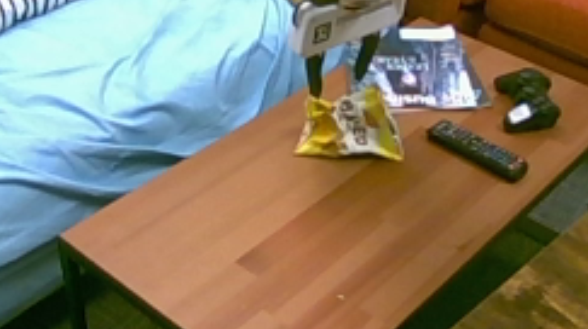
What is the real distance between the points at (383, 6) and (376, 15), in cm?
1.8
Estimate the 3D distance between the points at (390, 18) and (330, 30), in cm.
12.0
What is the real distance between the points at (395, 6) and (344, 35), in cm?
9.7
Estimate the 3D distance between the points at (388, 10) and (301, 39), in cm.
16.1
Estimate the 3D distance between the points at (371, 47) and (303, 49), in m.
0.149
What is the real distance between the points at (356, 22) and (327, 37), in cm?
5.4
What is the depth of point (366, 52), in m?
1.472
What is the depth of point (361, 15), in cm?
140.1
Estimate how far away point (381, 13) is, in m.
1.423
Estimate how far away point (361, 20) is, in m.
1.406
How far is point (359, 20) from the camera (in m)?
1.403
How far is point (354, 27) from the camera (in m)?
1.405
